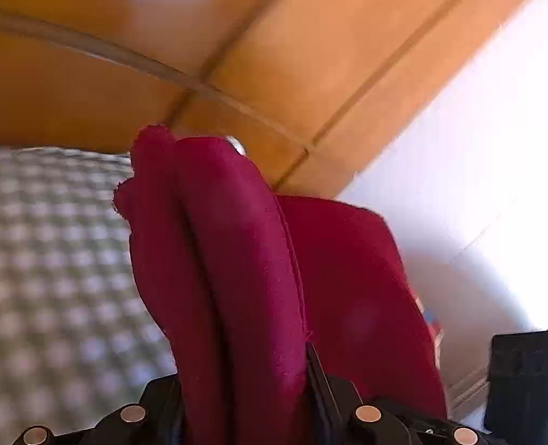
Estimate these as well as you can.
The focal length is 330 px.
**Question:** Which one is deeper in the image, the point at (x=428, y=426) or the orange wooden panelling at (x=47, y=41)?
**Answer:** The orange wooden panelling at (x=47, y=41)

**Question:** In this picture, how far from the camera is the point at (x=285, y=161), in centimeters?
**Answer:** 77.8 centimeters

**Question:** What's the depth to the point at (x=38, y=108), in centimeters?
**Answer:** 31.9 centimeters

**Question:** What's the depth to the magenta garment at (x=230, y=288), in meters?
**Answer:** 0.094 meters

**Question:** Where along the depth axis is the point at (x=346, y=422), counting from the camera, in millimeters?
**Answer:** 74 millimeters

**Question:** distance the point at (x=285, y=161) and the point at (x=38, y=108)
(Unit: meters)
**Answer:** 0.552 meters

